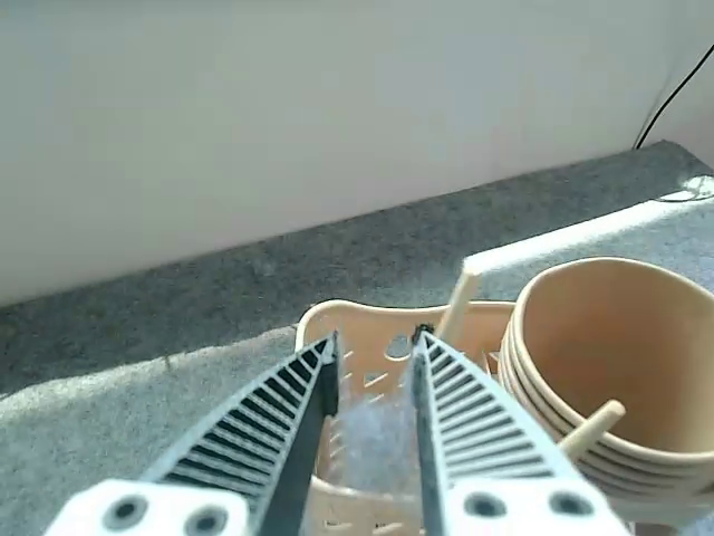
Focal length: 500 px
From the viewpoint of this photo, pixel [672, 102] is 59.3 centimetres away.
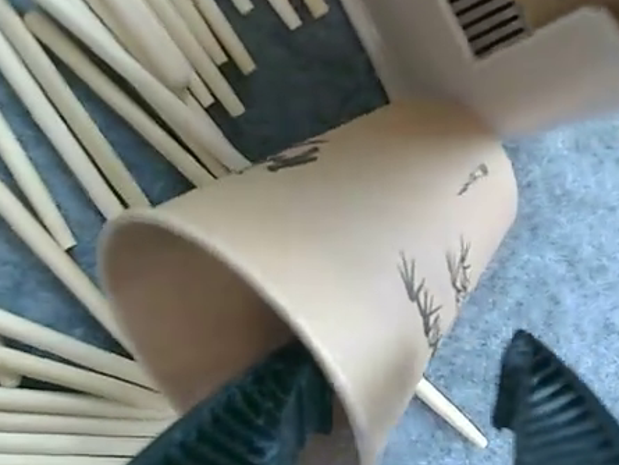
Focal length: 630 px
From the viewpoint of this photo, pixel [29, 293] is 18.3 centimetres away.
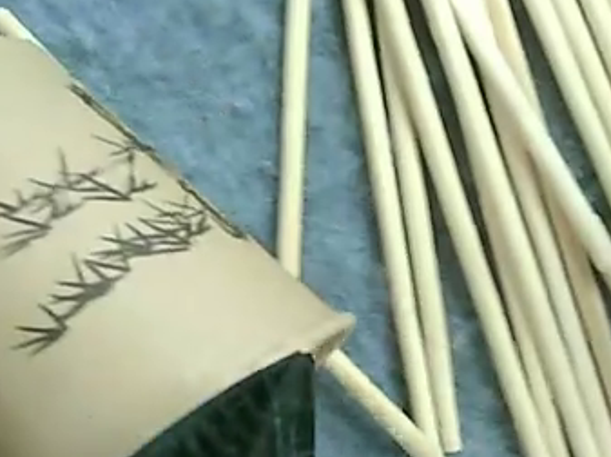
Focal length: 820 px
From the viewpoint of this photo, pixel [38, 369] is 14.3 centimetres away.
